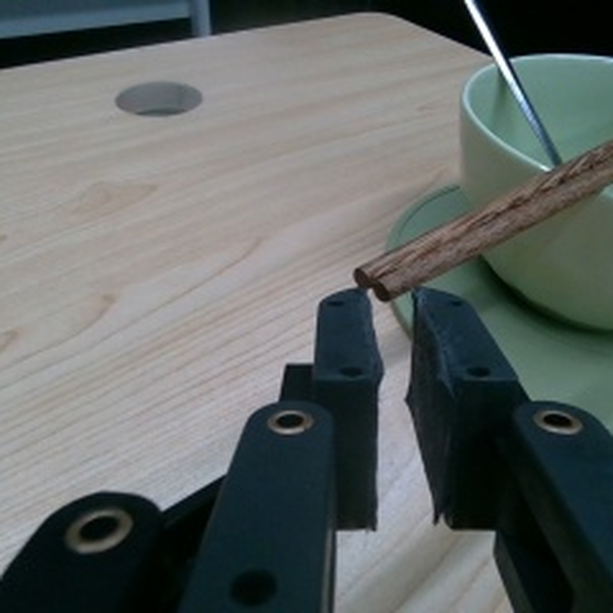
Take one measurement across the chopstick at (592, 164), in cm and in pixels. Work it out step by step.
Real size ≈ 1.1 cm
Endpoints: (585, 151), (604, 188)
Size in the image = √((604 − 585)² + (188 − 151)²) = 42 px
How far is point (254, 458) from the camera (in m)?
0.063
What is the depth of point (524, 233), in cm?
16.8
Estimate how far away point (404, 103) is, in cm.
35.0
